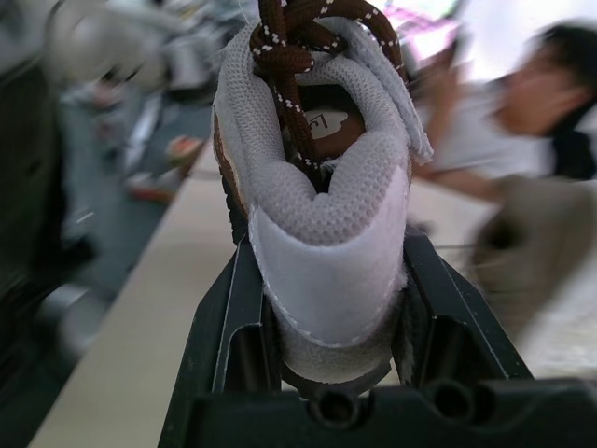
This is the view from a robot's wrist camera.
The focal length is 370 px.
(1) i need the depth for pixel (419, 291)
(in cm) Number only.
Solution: 6.7
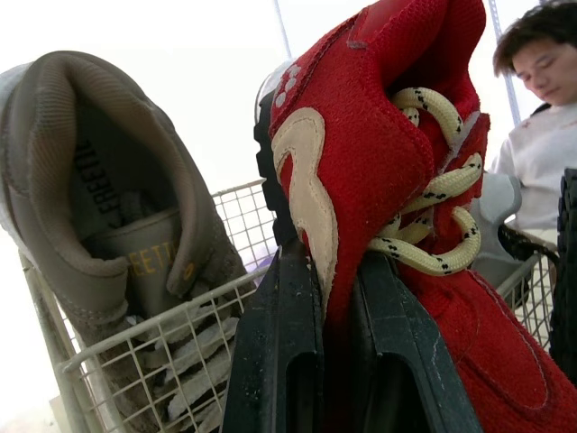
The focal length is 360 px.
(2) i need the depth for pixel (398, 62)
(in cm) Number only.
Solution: 7.8
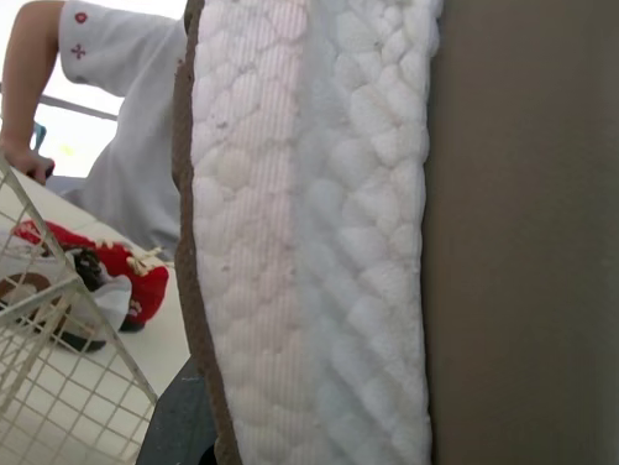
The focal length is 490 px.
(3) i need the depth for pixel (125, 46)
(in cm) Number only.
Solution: 86.7
